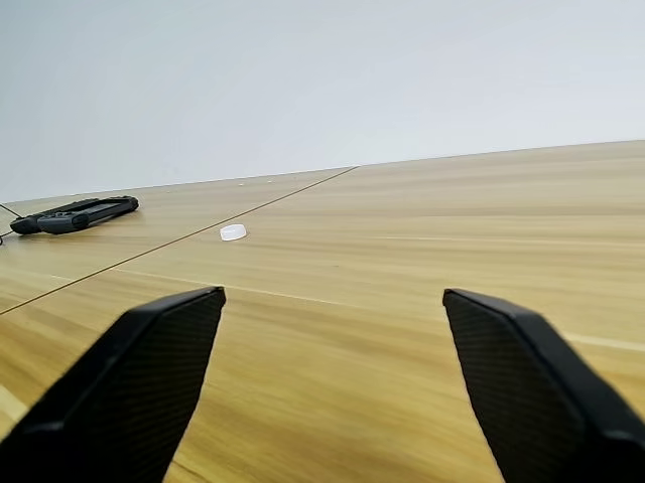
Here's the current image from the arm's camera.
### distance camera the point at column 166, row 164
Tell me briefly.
The point at column 166, row 164 appears at a camera distance of 82.6 cm.

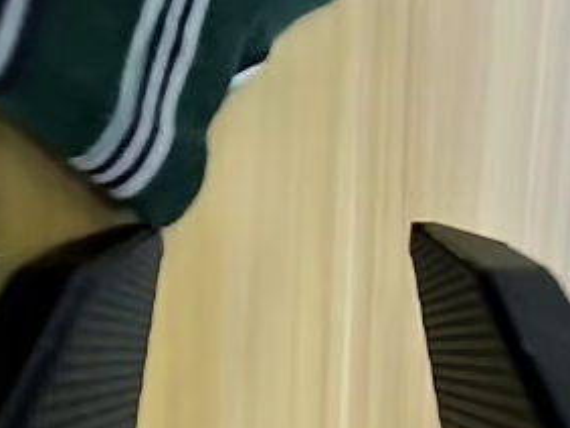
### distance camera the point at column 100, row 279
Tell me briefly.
The point at column 100, row 279 appears at a camera distance of 7.3 cm.

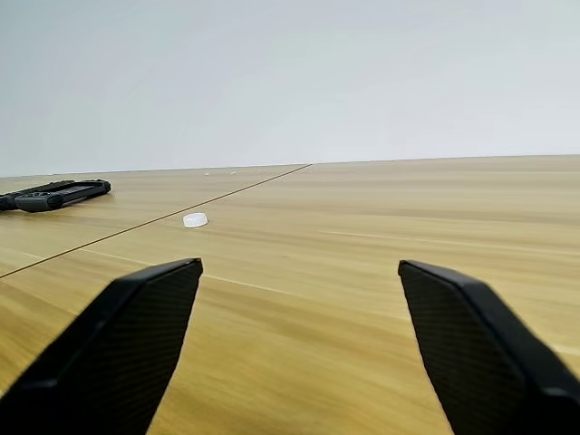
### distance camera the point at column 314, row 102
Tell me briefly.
The point at column 314, row 102 appears at a camera distance of 60.3 cm.

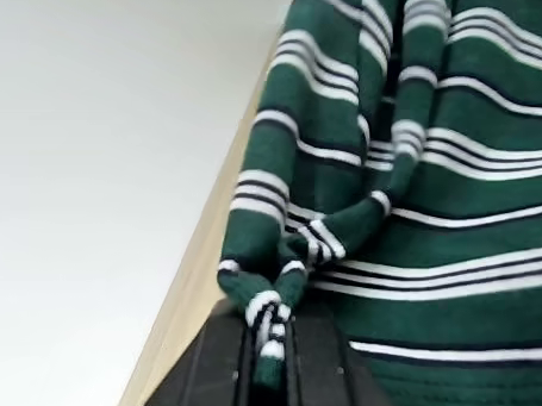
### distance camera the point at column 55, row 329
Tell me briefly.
The point at column 55, row 329 appears at a camera distance of 47.3 cm.

